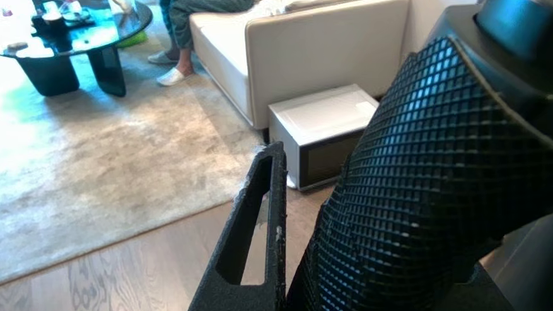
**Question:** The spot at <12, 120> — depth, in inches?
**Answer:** 89.2

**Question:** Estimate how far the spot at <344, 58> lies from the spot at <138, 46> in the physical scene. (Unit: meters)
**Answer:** 1.746

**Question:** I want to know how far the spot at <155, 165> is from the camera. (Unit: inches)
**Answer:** 76.8

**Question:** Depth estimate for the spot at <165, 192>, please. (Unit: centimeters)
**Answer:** 180.0

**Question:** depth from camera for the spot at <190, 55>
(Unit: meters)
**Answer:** 2.435

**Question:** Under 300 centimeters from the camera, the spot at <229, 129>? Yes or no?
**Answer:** Yes.

